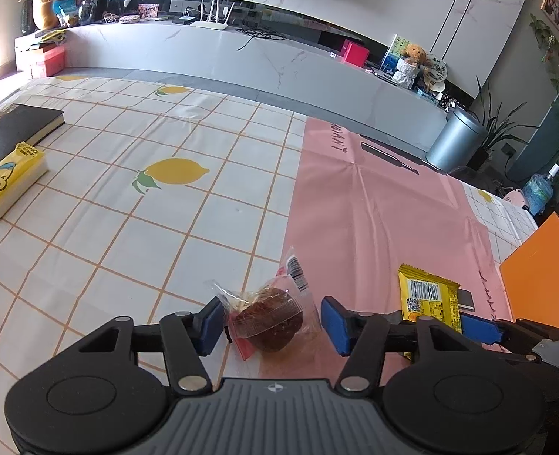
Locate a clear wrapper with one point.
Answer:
[270,319]

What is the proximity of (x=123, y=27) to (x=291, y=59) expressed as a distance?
40.32 inches

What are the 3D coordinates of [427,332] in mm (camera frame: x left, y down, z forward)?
(-51, 36, 80)

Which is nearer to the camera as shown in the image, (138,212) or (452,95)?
(138,212)

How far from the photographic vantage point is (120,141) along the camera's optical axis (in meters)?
0.239

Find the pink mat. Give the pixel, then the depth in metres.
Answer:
[377,212], 0.273 metres

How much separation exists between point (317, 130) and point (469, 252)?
25.4 centimetres

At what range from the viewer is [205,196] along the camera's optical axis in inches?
8.74

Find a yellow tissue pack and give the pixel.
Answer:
(9, 179)

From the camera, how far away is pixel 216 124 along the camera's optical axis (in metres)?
0.298

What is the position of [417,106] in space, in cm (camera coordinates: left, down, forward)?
(-82.2, -72.6, 138.1)

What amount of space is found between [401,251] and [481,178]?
2097 millimetres

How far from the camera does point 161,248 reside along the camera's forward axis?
178mm

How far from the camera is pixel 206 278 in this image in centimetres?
17.4

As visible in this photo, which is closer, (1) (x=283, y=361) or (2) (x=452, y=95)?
(1) (x=283, y=361)

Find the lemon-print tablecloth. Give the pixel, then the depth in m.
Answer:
(144, 219), 0.189 m

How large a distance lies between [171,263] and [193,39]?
1520 mm

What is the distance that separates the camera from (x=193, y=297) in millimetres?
163

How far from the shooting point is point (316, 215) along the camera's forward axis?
242 mm

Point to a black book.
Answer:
[11,127]

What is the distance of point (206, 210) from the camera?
8.34 inches

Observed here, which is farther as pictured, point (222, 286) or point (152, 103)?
point (152, 103)
